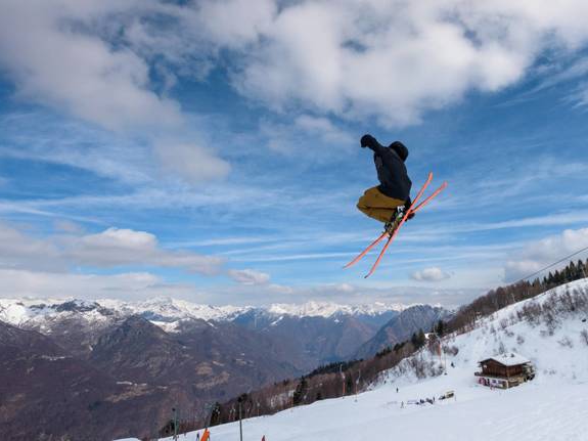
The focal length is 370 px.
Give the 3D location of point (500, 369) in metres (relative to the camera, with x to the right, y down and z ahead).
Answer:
(36.73, 26.42, 65.84)

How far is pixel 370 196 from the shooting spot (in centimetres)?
766

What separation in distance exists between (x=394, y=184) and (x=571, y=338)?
293ft

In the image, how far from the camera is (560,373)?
64068 mm

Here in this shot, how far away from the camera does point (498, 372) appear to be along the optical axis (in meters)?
66.2

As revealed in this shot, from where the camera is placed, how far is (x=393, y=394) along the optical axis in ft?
223

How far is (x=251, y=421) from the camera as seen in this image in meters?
68.8

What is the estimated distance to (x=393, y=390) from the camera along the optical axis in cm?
7401

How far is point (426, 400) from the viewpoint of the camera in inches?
2136

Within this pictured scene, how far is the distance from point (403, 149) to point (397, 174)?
0.59 metres

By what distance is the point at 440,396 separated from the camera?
5871 centimetres

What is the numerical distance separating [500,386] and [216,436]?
4774cm

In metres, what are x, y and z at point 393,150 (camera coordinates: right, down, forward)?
(1.94, -1.37, 7.25)

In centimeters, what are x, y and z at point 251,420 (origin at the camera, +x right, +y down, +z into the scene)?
(-814, 3790, 7076)

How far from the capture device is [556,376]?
2514 inches

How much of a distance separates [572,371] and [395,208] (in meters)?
75.3
